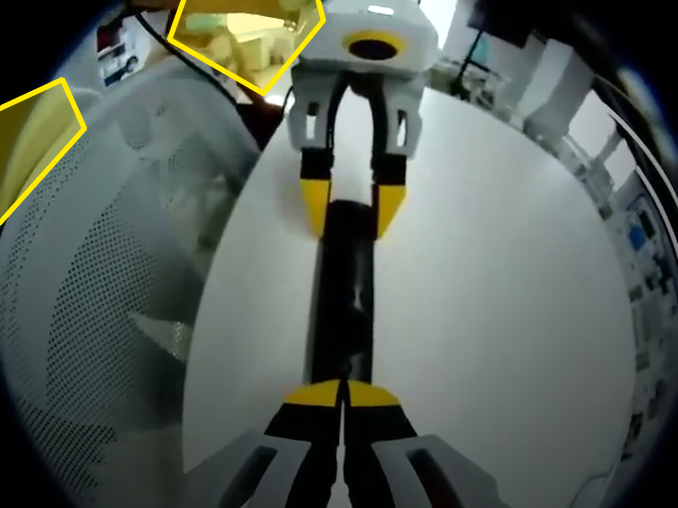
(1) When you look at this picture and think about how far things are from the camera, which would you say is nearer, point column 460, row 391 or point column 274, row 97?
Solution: point column 460, row 391
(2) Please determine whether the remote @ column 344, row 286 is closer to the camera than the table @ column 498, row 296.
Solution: yes
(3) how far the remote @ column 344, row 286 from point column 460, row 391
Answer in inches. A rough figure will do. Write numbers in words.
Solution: five inches
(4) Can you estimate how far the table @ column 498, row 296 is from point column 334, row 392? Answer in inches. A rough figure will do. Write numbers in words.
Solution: seven inches
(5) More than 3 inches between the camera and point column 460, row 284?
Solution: yes
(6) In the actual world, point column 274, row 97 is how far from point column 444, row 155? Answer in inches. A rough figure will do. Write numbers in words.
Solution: ninety-one inches
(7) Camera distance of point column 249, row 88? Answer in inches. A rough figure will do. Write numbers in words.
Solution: twenty-six inches
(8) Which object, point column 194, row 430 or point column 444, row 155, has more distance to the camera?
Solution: point column 444, row 155
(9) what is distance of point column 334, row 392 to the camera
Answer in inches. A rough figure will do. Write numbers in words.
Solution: four inches
